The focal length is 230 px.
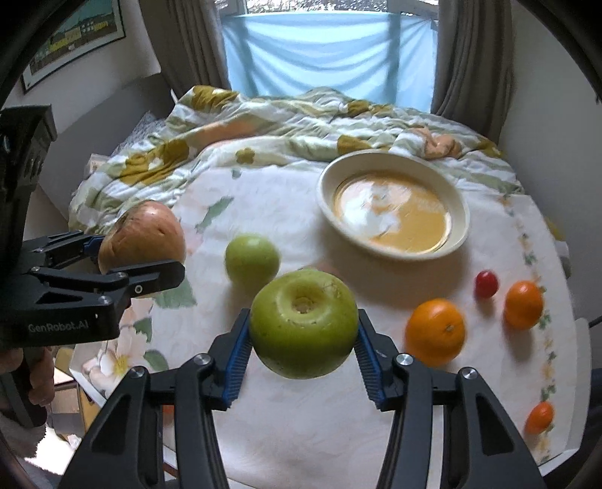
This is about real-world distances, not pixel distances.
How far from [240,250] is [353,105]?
1054mm

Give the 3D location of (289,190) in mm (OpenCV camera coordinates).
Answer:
(-18, -96, 322)

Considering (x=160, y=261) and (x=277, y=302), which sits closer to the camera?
(x=277, y=302)

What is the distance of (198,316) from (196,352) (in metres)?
0.04

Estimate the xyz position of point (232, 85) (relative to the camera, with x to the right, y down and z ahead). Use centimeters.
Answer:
(-45.6, -113.5, 116.4)

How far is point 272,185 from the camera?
33.3 centimetres

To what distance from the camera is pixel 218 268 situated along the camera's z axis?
0.835ft

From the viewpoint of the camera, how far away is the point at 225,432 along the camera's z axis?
0.502ft

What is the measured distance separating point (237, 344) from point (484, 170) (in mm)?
946

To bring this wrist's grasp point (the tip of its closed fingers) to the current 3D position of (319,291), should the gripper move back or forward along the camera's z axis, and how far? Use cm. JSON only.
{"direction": "back", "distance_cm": 2.9}

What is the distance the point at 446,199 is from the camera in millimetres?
270

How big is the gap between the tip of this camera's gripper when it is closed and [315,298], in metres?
0.04

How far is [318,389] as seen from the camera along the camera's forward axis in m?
0.17

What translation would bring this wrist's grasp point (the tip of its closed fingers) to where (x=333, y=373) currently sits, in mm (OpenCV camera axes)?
(26, 65, 52)

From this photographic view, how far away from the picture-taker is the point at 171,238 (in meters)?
0.13

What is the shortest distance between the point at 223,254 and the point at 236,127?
722 millimetres

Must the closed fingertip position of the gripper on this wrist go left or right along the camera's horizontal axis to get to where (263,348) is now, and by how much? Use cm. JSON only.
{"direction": "left", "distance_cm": 1.7}

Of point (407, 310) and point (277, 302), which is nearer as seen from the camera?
point (277, 302)

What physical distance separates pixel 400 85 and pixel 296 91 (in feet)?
2.20

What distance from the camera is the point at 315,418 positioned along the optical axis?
159mm

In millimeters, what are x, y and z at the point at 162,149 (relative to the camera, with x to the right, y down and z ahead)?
(-584, -451, 766)

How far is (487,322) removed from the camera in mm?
184

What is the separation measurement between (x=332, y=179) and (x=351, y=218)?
0.210 ft

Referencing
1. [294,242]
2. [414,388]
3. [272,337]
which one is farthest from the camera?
[294,242]

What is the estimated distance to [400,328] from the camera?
197 millimetres

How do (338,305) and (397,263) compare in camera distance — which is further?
(397,263)

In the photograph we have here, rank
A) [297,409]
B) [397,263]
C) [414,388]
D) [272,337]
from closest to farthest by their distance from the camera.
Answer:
[414,388]
[272,337]
[297,409]
[397,263]
